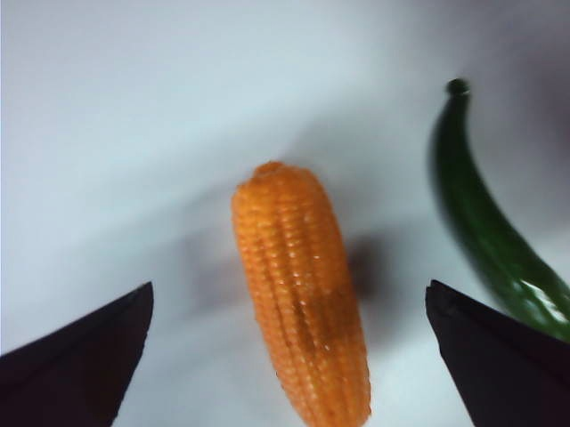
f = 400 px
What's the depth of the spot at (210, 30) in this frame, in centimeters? 26.1 centimeters
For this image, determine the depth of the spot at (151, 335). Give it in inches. 9.0 inches
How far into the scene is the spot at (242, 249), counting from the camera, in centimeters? 19.5 centimeters
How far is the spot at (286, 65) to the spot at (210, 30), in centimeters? 5.6 centimeters
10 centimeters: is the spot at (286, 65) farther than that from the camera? yes
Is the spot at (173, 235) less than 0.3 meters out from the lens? yes
